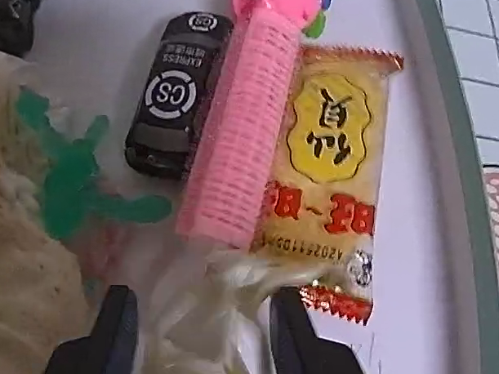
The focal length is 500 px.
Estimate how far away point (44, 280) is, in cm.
13.5
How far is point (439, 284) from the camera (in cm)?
17.0
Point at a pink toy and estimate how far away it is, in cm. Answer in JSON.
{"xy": [246, 124], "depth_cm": 15.9}
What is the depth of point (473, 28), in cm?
21.7
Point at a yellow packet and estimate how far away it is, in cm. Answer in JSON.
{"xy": [331, 164], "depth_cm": 16.3}
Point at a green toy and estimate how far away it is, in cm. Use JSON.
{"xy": [71, 181], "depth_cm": 16.3}
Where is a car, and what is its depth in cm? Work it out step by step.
Position in the image: (177, 102)
Edges: (145, 82), (207, 103)
Size in pixels = √((207 − 145)² + (103 − 82)²) = 65 px
Real size ≈ 2.3 cm
Depth = focal length × real size ÷ size in pixels = 500 × 2.3 ÷ 65 = 17.7 cm
